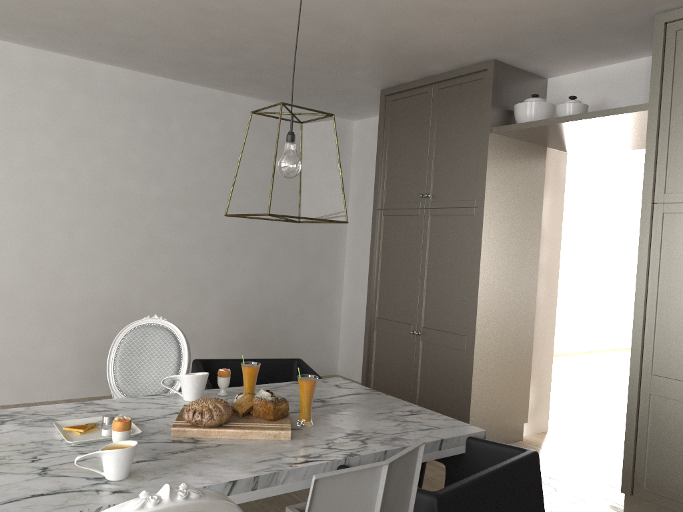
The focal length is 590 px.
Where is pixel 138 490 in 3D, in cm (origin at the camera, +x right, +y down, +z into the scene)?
(-48, 55, 139)

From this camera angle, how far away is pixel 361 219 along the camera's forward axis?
5.35 m

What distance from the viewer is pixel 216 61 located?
3951 mm

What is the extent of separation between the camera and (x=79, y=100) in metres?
4.09

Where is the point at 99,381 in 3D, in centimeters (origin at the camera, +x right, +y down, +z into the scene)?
(-175, 91, 427)

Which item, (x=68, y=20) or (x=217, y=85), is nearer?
(x=68, y=20)

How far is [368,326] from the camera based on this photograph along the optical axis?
436 cm

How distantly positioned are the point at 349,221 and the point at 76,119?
2453 mm

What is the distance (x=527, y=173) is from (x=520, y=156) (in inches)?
4.8

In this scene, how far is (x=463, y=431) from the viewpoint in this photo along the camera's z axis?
2036mm

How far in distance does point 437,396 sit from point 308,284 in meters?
1.86

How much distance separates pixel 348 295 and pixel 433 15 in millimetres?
2978

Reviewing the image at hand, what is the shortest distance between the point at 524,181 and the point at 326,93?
5.63 ft

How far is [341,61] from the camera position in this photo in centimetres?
377

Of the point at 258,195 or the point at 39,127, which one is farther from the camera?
the point at 258,195

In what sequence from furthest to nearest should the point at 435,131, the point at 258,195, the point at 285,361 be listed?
the point at 258,195 > the point at 435,131 > the point at 285,361

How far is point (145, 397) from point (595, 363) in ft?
20.5

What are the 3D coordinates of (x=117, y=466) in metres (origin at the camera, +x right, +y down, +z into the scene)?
(-0.54, 0.51, 1.43)

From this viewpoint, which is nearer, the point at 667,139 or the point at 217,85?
the point at 667,139

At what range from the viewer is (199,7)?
3.04 meters

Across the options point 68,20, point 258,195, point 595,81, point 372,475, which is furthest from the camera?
point 258,195

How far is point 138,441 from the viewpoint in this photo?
1.73m

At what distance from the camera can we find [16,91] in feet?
12.7
